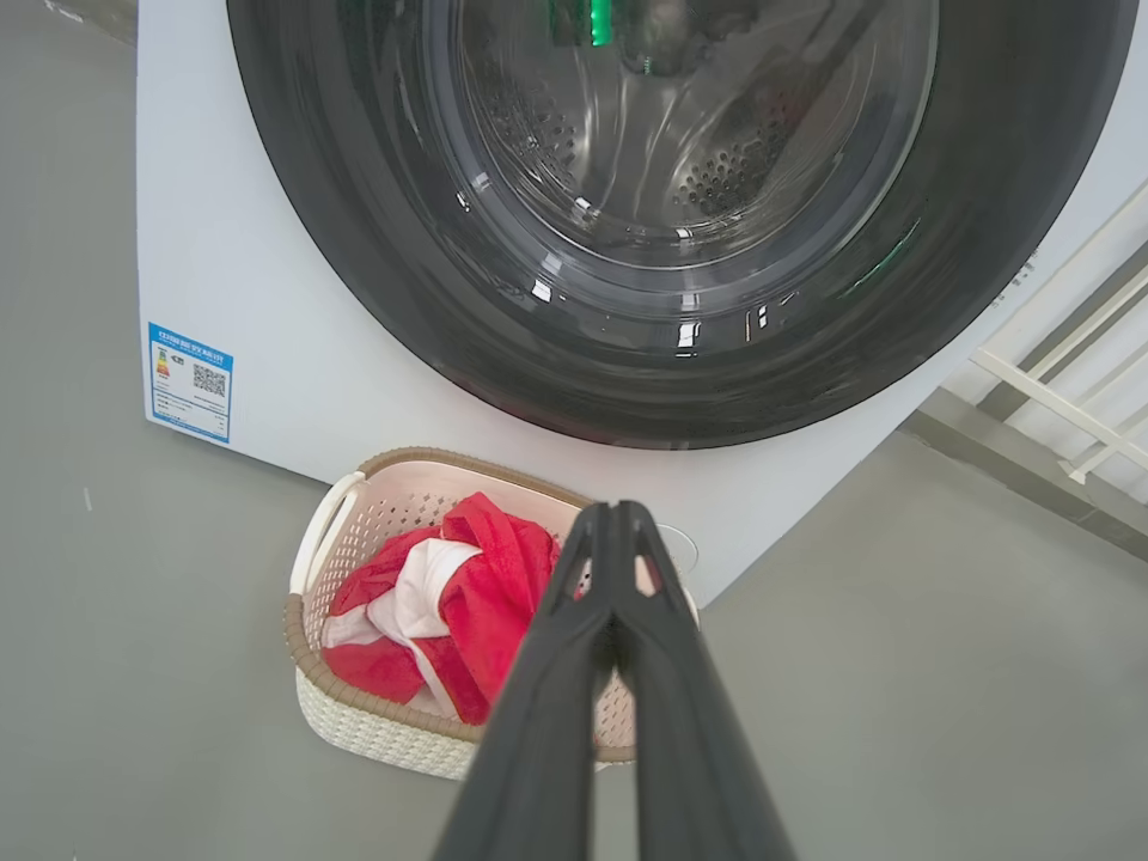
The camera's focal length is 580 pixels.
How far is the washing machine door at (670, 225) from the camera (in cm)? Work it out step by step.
True size: about 48.2 cm
Edge pixels: (305, 225), (1050, 225)
Size in the image = 1050 - 305 = 745 px
Distance from the camera = focal length * true size / size in the image = 580 * 48.2 / 745 = 37.5 cm
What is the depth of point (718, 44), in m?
0.370
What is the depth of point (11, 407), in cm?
45.9
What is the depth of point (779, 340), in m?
0.447
